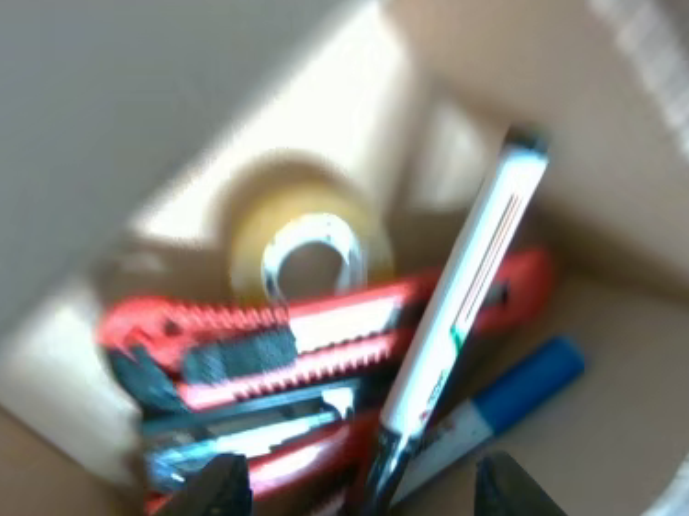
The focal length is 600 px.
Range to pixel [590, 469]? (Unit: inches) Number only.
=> 6.6
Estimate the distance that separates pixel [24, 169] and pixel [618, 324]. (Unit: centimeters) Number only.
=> 20.0
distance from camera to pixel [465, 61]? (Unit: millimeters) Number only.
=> 181
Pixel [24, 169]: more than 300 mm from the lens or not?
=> No.
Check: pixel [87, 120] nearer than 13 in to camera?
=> Yes.
